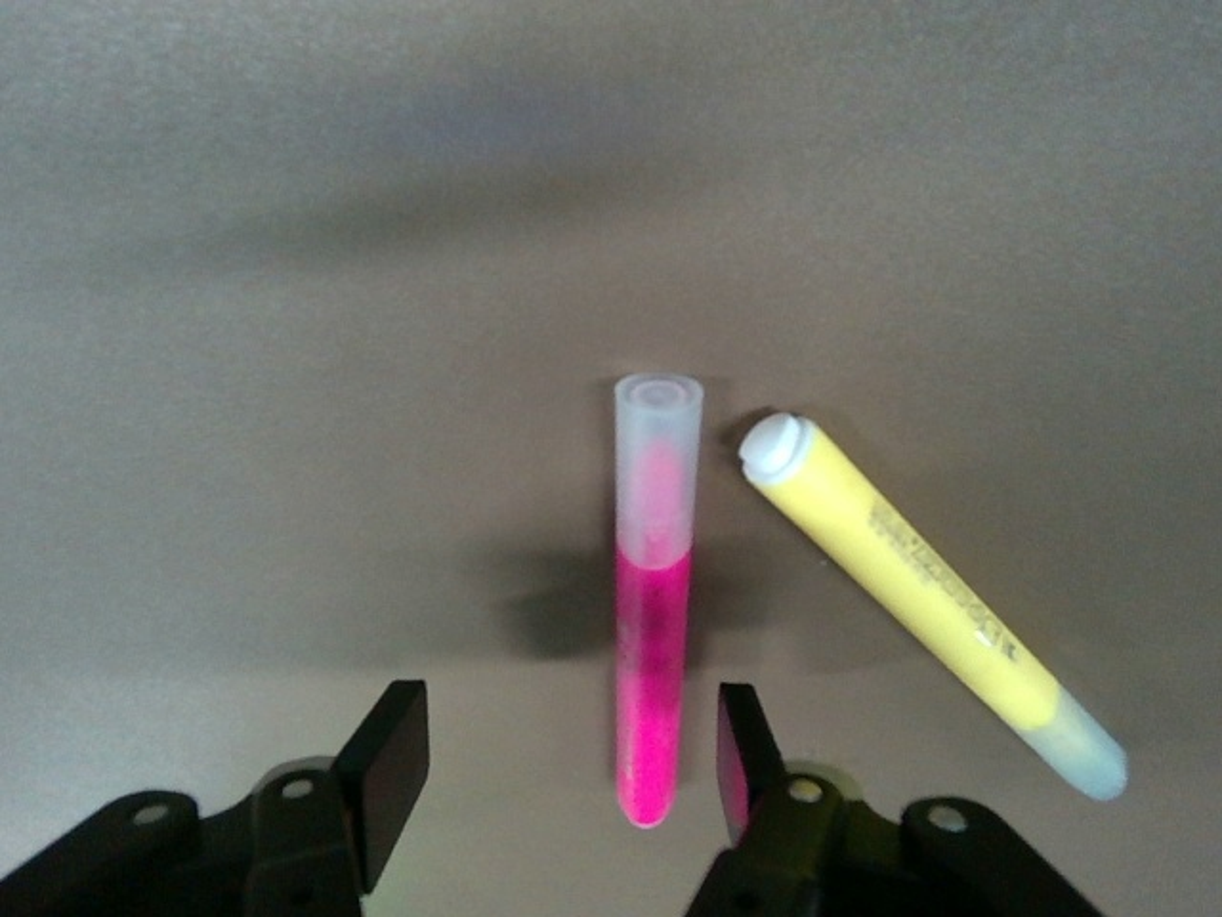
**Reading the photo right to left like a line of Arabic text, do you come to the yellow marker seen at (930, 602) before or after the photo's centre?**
before

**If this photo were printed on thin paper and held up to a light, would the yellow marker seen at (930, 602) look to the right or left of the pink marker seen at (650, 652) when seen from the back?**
left

